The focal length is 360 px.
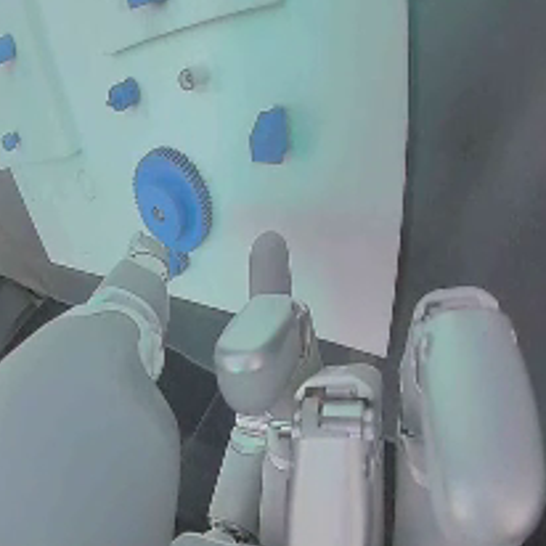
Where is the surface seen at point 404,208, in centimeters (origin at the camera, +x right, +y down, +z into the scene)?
(6.6, -2.7, 17.7)

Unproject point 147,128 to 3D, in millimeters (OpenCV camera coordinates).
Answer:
(-78, -76, 217)

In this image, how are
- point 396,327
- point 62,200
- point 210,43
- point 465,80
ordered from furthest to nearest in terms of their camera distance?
point 62,200
point 396,327
point 210,43
point 465,80

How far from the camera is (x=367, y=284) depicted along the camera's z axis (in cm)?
20.2

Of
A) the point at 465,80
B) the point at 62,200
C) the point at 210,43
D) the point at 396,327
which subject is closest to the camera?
the point at 465,80

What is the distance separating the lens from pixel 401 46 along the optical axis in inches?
5.38

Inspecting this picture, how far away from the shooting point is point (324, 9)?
142 mm

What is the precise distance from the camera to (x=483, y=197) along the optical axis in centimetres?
15.6

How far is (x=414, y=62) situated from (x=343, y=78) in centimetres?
3.2

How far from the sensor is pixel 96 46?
7.59 inches

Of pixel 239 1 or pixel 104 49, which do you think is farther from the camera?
pixel 104 49

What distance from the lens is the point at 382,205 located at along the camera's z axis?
17.5 cm

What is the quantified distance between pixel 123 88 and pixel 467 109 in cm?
18.2

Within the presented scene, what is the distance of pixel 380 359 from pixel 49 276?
1.345ft

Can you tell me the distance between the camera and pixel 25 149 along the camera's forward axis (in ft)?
0.870

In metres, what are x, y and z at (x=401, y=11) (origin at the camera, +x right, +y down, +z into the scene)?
(0.053, -0.083, 0.130)

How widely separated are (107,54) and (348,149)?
147mm

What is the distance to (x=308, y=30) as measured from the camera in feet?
0.489

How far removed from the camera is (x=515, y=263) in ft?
0.534

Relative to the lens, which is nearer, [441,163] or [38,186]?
[441,163]

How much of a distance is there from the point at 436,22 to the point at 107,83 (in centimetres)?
19.0

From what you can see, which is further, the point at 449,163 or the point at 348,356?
the point at 348,356

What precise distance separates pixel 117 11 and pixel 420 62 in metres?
0.155
